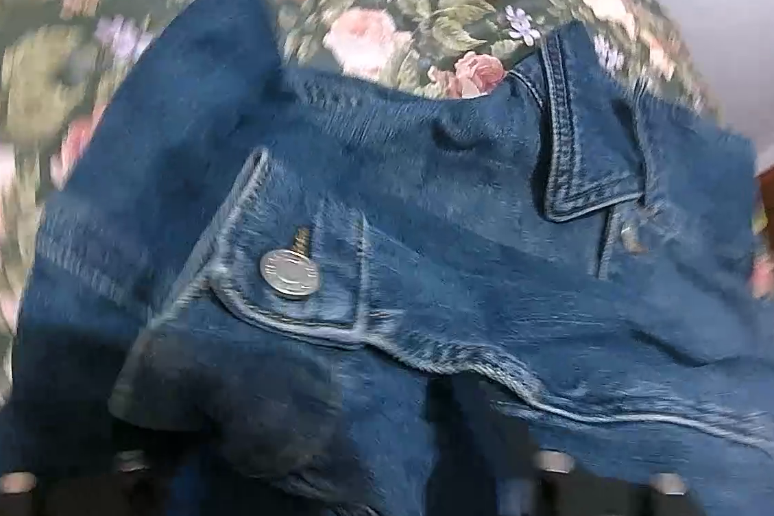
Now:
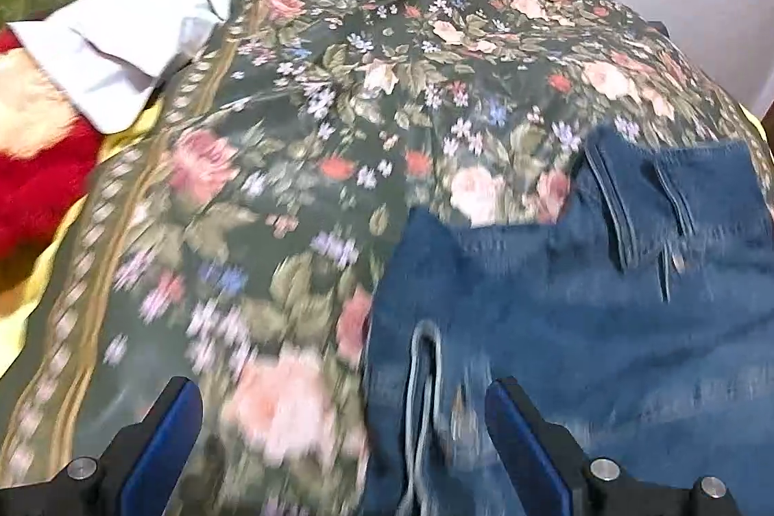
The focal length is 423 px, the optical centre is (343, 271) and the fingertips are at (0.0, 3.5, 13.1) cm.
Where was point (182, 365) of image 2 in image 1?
out of view
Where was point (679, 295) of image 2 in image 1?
[617, 278]
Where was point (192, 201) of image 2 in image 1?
out of view
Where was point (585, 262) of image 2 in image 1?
[490, 175]
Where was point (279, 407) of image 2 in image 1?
out of view
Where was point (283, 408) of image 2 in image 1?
out of view
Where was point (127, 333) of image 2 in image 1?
out of view
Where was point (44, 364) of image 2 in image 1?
out of view
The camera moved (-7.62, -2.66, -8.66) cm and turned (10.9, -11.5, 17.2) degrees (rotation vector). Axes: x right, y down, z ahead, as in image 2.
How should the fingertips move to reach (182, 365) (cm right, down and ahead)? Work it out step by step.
Match in image 1: out of view, so can't triangulate
Depth by eye ≈ 17.7 cm
Right of the camera ≈ -7.2 cm
Down from the camera ≈ 4.2 cm
From the fingertips = (right, down, depth) - fingertips = (-7.2, 4.2, 17.7) - (0.0, 3.5, 13.1) = (-7.2, 0.7, 4.6) cm
Between the fingers? no
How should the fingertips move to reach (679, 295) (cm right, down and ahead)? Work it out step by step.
Match in image 1: (617, 278)
Lens distortion: too large to triangulate
Depth by eye ≈ 22.0 cm
Right of the camera ≈ 22.9 cm
Down from the camera ≈ 1.6 cm
From the fingertips = (right, down, depth) - fingertips = (22.9, 1.6, 22.0) - (0.0, 3.5, 13.1) = (22.9, -1.9, 8.9) cm
Between the fingers? no
